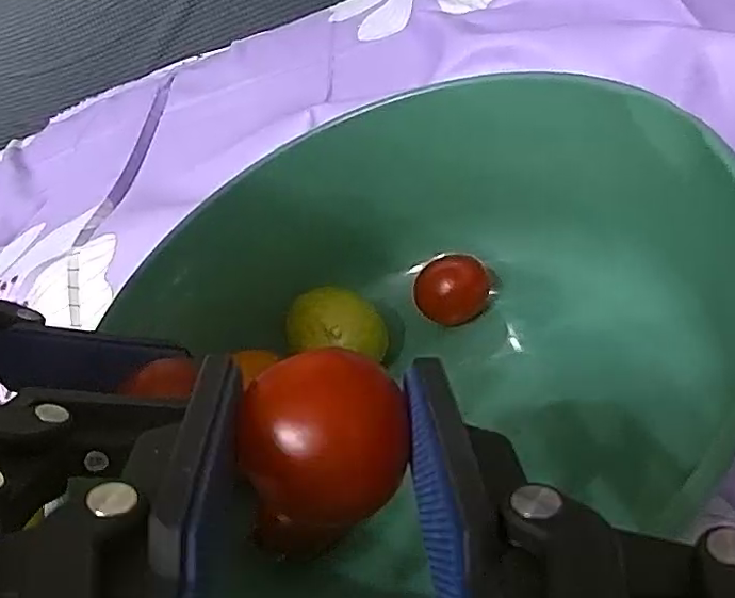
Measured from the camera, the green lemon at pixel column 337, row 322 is 23.7 cm away.
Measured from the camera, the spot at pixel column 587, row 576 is 6.8 cm away.
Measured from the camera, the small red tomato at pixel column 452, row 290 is 24.0 cm away.
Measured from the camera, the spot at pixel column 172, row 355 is 16.4 cm away.
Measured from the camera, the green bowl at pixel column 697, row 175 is 16.1 cm away.
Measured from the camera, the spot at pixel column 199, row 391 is 10.7 cm away.
